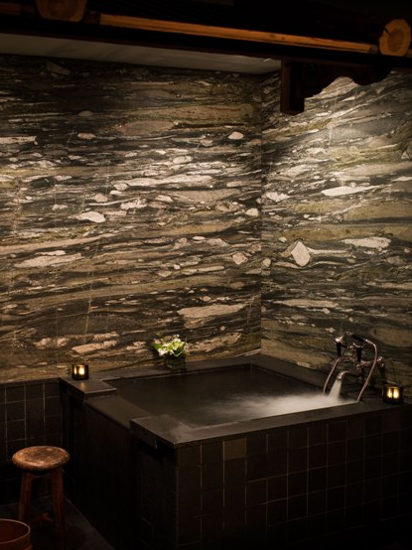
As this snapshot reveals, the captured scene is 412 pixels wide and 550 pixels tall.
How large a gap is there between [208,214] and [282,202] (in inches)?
22.3

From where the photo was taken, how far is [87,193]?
5127mm

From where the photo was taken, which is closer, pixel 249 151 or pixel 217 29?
pixel 217 29

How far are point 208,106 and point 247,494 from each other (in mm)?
2949

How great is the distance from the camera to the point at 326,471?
13.4 feet

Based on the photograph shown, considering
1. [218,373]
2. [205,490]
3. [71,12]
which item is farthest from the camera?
[218,373]

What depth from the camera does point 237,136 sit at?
223 inches

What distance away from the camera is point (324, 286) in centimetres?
521

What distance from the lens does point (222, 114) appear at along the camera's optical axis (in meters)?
5.58

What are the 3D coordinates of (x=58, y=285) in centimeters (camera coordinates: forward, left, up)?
(508, 103, -7)

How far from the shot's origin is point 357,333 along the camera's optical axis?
489 cm

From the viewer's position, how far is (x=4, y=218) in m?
4.86

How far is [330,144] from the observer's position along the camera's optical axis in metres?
5.07

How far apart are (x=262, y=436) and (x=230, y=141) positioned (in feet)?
8.50

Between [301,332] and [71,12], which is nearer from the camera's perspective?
[71,12]

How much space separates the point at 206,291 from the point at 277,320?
1.95 ft

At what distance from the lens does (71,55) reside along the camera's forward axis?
16.0 feet

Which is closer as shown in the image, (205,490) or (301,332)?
(205,490)

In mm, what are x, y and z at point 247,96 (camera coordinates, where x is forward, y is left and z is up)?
(5685, -325, 1386)

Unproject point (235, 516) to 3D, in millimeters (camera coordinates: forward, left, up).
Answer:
(3782, -151, -1231)

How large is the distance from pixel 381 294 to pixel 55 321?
220cm

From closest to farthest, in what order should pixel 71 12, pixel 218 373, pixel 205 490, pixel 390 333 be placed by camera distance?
1. pixel 71 12
2. pixel 205 490
3. pixel 390 333
4. pixel 218 373

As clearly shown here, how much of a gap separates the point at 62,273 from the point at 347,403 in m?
2.11
